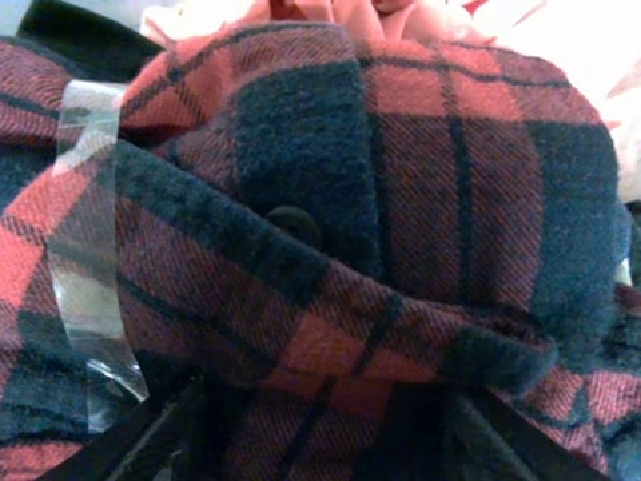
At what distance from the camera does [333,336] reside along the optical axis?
3.03 inches

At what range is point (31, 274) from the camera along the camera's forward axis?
0.270ft

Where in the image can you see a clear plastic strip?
[91, 254]

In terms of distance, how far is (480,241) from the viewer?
8.2 cm

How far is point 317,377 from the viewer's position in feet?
0.268

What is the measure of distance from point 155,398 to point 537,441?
0.208ft

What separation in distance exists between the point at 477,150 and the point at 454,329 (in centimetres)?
3.3

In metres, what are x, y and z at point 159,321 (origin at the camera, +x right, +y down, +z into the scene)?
(-0.030, 0.015, 0.081)

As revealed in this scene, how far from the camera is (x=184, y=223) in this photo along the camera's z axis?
76 mm

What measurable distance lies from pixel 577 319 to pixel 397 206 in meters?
0.043

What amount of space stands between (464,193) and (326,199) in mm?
26

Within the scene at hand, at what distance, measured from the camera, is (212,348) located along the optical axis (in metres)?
0.082

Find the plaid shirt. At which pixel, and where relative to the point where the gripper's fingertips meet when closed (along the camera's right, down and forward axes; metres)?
[418,173], offset (0.021, -0.047, -0.014)

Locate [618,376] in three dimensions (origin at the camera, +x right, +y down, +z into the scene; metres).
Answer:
(0.062, 0.028, 0.089)

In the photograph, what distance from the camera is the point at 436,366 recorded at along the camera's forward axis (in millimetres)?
79

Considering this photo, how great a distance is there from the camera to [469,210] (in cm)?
8.2
